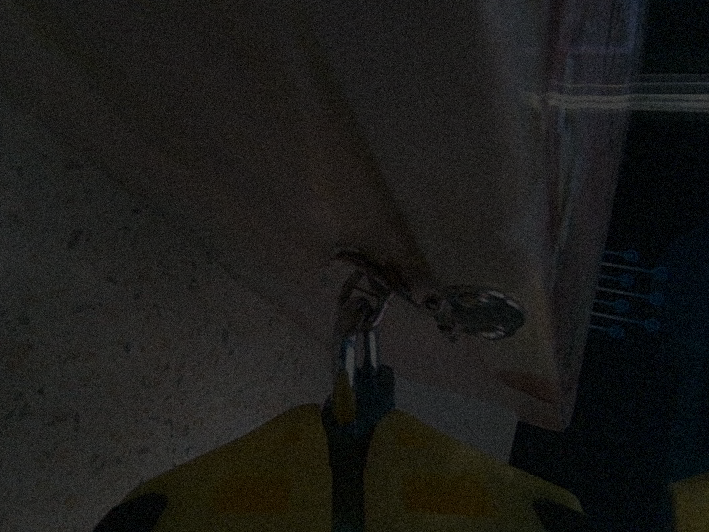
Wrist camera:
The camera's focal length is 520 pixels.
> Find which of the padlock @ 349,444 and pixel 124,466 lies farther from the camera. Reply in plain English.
Pixel 124,466 is deeper.
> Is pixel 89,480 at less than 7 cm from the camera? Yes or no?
No.
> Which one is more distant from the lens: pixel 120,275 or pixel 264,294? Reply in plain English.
Pixel 264,294.
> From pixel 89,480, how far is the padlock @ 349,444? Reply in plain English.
It's about 7 cm.
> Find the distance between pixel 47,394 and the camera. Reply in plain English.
I'd estimate 10 cm.
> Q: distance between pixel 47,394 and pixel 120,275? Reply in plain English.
They're about 3 cm apart.
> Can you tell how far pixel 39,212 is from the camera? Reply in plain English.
Pixel 39,212 sits about 9 cm away.
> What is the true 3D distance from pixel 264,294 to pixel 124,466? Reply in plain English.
6 cm
